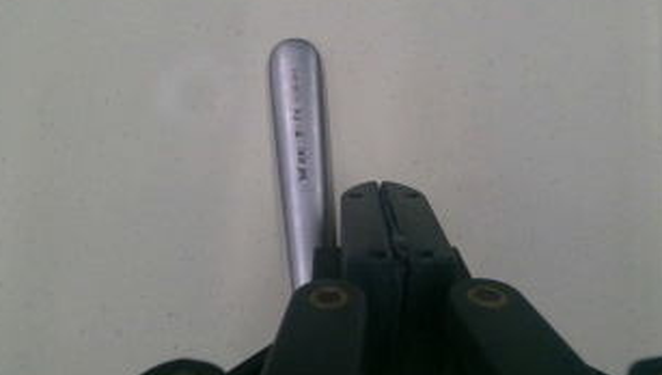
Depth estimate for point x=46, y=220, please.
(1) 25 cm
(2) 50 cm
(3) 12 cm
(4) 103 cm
(3)
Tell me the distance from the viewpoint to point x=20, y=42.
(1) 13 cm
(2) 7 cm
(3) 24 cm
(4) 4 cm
(1)
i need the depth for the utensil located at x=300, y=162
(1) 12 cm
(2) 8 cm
(1)
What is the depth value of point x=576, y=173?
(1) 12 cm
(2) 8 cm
(1)
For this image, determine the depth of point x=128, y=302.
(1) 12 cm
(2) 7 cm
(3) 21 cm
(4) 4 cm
(1)
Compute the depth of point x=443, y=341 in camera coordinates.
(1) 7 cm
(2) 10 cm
(1)
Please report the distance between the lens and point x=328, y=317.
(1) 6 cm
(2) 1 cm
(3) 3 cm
(1)
